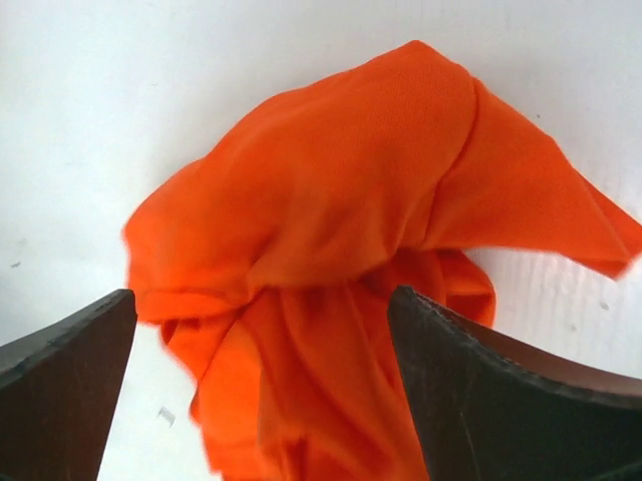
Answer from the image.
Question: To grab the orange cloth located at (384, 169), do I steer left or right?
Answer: Easy: right.

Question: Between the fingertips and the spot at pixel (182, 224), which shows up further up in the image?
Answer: The spot at pixel (182, 224) is further up in the image.

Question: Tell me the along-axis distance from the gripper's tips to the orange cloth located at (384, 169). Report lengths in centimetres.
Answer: Close to 4.5 cm.

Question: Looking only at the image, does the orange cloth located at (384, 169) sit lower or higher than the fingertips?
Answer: The orange cloth located at (384, 169) is higher in the image.

